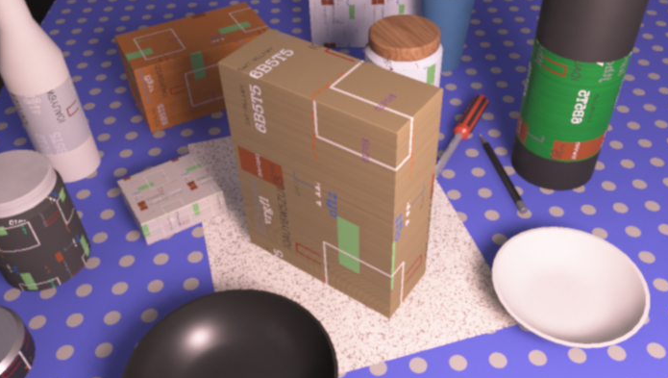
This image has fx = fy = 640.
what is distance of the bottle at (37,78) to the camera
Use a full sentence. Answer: From where the picture was taken, the bottle at (37,78) is about 61.3 centimetres away.
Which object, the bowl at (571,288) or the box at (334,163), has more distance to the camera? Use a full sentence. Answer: Given the bowl at (571,288) and the box at (334,163), the farther one from the lens is the bowl.
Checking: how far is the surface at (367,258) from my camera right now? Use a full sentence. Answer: From the viewpoint of this photo, the surface at (367,258) is 51.9 centimetres away.
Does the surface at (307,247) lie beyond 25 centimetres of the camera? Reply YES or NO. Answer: YES
